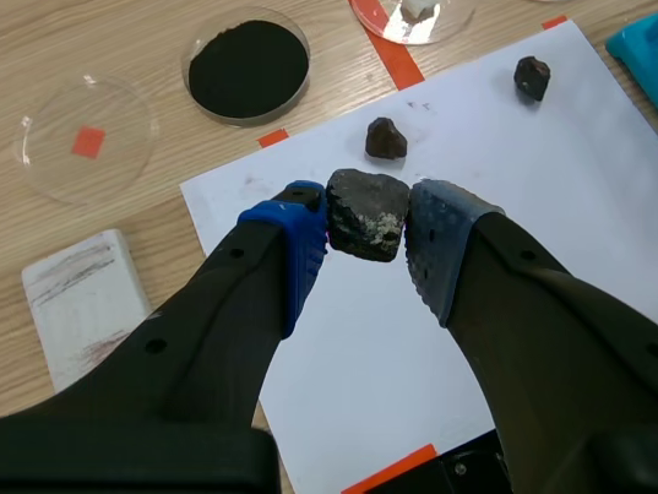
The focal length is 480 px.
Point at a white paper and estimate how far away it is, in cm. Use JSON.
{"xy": [616, 188], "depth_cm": 30.1}
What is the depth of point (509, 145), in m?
0.31
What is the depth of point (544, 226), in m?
0.29
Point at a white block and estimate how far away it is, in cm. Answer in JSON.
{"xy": [87, 300], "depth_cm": 27.8}
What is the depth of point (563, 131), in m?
0.31
